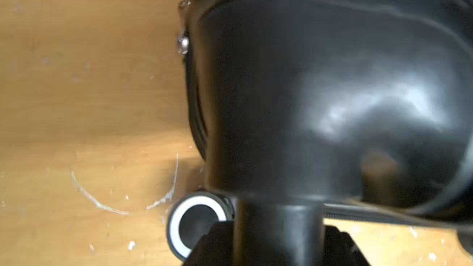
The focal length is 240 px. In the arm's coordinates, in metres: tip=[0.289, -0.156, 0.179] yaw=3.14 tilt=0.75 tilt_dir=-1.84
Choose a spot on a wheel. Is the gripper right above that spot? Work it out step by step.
Wheel: at (201, 210)
Going straight down, the gripper lands at: (223, 196)
Error right in the picture ≈ -0.023 m
Error up in the picture ≈ -0.006 m
Picture right, in the arm's axes = (cos(yaw), sin(yaw)) = (cos(3.14), sin(3.14)) = (-1.000, 0.002)
Picture up, in the arm's axes = (-sin(yaw), cos(yaw)) = (-0.002, -1.000)
Move = error right * picture right + error up * picture up = -0.023 * (-1.000, 0.002) + (-0.006) * (-0.002, -1.000) = (0.023, 0.006) m
Goal = tip + move = (0.289, -0.156) + (0.023, 0.006) = (0.312, -0.150) m
Length of the move = sqrt(0.023^2 + 0.006^2) = 0.024 m
Lined up (within 0.02 m)? 0.024 >= 0.02, so no
